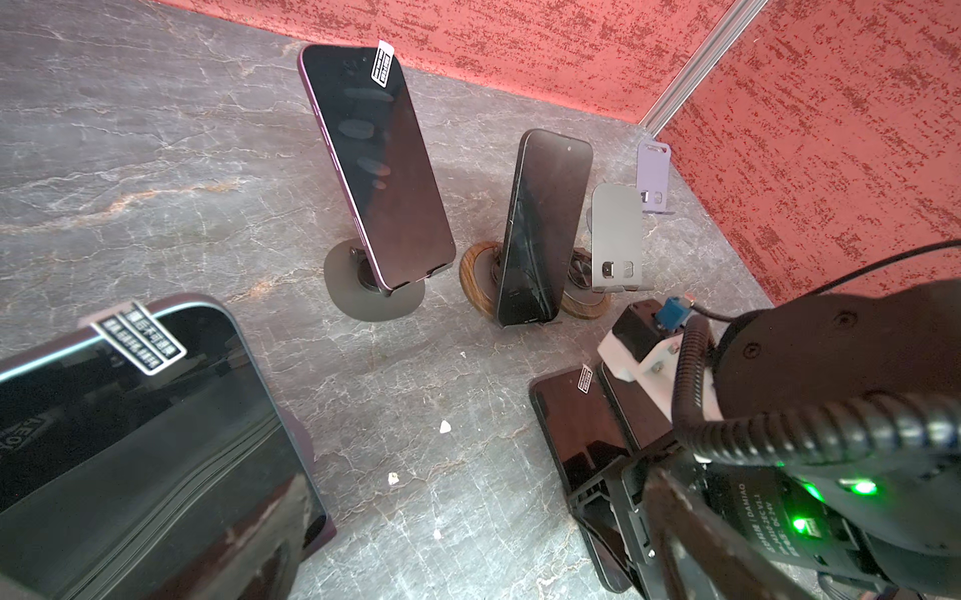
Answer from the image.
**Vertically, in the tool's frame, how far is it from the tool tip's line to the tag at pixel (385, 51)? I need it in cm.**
12.5 up

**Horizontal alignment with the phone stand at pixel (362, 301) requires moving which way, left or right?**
left

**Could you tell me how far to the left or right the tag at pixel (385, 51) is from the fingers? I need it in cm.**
5.9 left

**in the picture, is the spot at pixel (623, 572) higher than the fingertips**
no

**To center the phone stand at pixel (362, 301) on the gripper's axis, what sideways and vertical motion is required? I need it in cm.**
9.1 left and 4.0 down

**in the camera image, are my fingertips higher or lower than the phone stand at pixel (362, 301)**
lower

